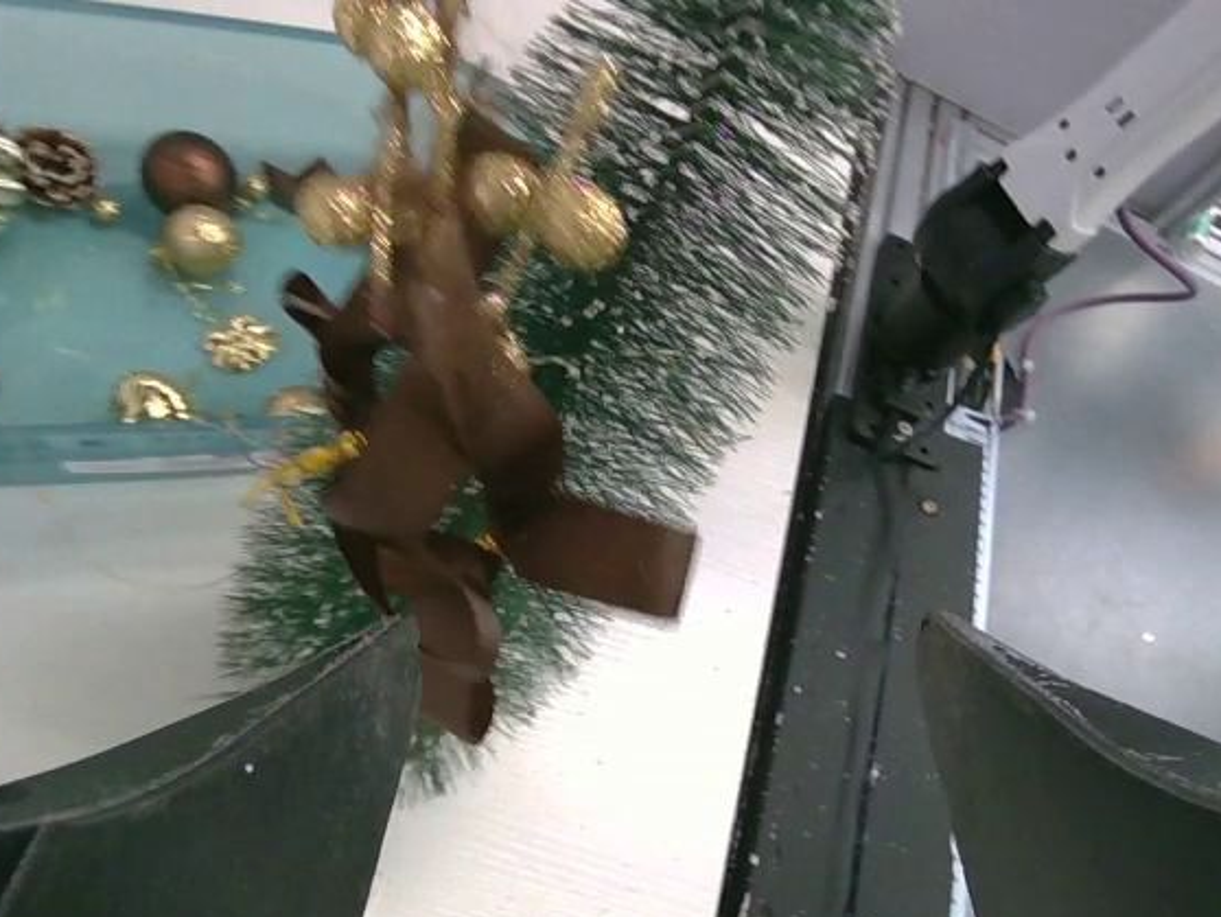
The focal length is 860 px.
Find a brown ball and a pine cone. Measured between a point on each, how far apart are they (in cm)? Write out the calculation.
Brown ball: at (189, 169), depth ≈ 44.8 cm
Pine cone: at (62, 165), depth ≈ 43.8 cm
Gap across the image ≈ 6.0 cm
Depth gap = 44.8 − 43.8 = 1.0 cm
Total distance = √(gap across the image² + depth gap²) = √(6.0² + 1.0²) = 6.1 cm
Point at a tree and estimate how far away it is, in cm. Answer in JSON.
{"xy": [714, 86], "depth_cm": 18.2}
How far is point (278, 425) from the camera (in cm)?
36.8
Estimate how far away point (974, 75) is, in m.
0.751
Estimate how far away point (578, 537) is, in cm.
17.8
